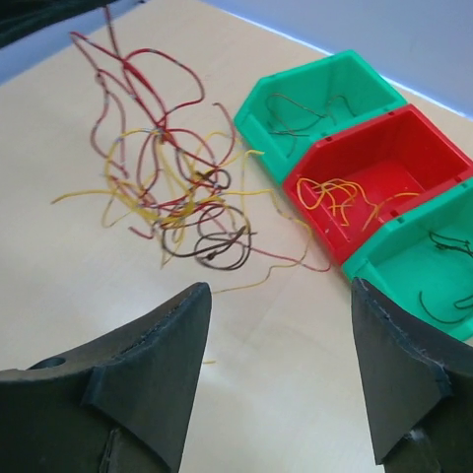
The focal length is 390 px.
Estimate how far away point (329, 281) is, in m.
0.419
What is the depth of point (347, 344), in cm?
38.4
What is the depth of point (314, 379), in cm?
36.4
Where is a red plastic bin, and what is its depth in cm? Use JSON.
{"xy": [395, 153], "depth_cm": 50.4}
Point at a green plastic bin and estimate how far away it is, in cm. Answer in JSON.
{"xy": [304, 103], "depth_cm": 52.5}
